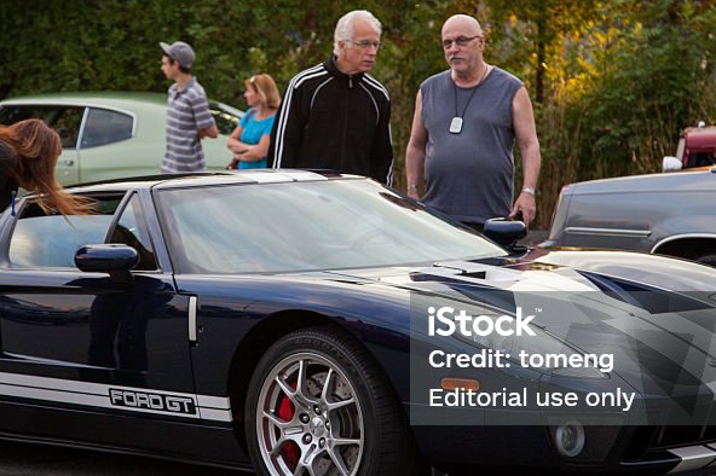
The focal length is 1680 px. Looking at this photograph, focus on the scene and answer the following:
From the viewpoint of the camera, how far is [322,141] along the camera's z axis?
8.51 metres

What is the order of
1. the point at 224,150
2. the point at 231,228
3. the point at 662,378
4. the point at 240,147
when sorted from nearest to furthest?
the point at 662,378
the point at 231,228
the point at 240,147
the point at 224,150

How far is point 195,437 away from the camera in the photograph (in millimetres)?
6269

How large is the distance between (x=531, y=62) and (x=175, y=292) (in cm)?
1049

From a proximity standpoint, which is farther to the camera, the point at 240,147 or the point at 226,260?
the point at 240,147

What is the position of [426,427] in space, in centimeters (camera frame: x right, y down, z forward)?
(23, 63, 559)

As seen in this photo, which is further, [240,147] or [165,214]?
[240,147]

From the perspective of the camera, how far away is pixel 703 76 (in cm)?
1554

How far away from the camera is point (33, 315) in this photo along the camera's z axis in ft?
22.0

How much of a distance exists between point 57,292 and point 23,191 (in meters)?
1.25

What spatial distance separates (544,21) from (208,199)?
998cm

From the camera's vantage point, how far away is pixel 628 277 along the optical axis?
6188mm

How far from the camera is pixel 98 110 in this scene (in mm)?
15171

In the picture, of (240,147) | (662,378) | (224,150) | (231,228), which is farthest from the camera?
(224,150)

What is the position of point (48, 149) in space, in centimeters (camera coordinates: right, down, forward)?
(-119, -34, 643)

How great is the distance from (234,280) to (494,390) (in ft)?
3.97

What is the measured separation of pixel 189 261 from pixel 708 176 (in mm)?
3753

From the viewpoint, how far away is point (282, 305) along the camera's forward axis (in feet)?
19.5

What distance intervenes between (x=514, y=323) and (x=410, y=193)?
2.62 metres

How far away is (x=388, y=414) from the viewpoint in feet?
18.4

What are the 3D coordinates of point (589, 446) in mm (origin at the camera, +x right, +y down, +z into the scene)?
(753, 679, 5500)

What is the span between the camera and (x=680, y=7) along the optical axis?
1570cm

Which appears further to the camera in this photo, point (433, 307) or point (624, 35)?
point (624, 35)
